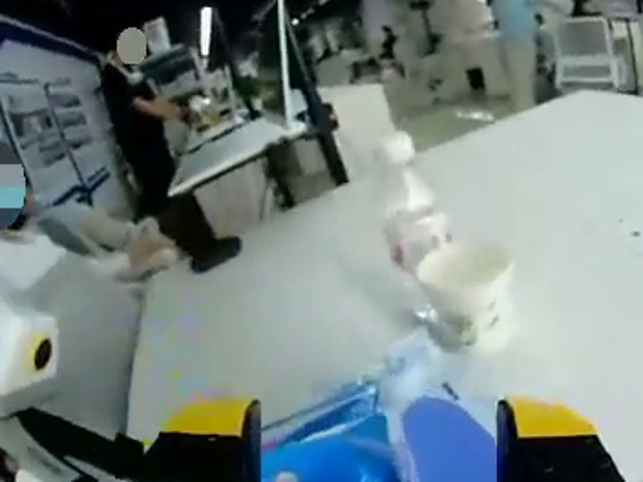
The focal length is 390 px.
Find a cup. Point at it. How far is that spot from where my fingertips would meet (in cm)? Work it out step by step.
Where the fingertips would meet: at (403, 387), depth ≈ 12.8 cm
Cup: at (464, 278), depth ≈ 28.4 cm
Ahead = object depth - fingertip depth = 28.4 - 12.8 = 15.6 cm
Right of the fingertips ≈ 5.9 cm
Down from the fingertips ≈ -1.9 cm
Distance = √(ahead² + right² + down²) = √(15.6² + 5.9² + (-1.9)²) = 16.8 cm
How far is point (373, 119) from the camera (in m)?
2.182
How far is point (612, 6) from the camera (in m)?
2.396
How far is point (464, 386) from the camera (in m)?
0.272
